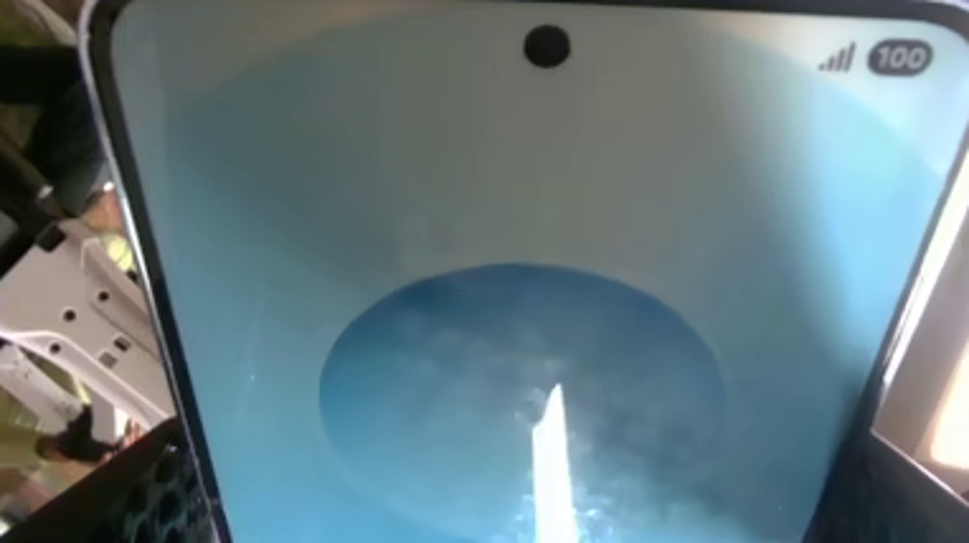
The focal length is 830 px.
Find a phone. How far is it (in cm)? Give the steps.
Position in the image: (546, 189)
Opposite edges: (143, 277), (932, 277)
Apparent size = 932 - 143 = 789 px
Physical size ~ 7.1 cm
Depth = focal length * physical size / apparent size = 830 * 7.1 / 789 = 7.5 cm
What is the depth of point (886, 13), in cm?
6.1
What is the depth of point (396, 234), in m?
0.072
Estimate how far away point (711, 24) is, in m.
0.062
